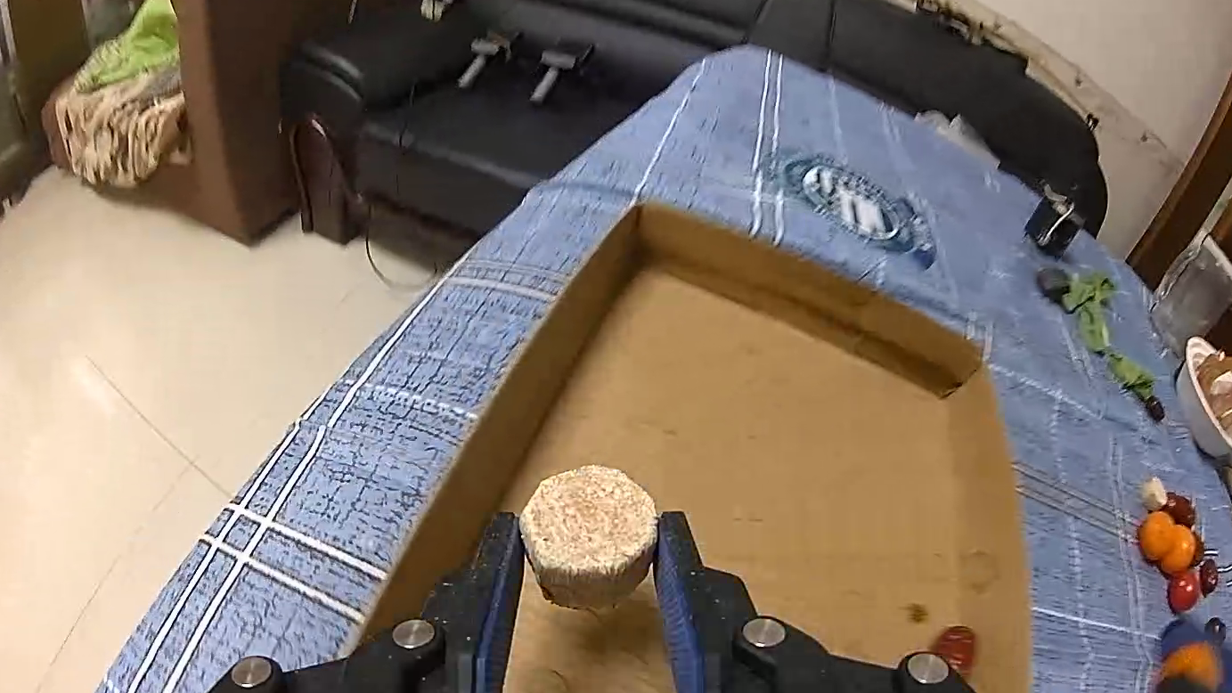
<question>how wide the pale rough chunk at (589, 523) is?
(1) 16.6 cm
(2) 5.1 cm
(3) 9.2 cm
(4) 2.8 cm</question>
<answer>4</answer>
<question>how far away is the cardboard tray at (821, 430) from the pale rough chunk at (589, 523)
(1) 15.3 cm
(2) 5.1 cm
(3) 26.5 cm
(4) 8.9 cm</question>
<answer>1</answer>
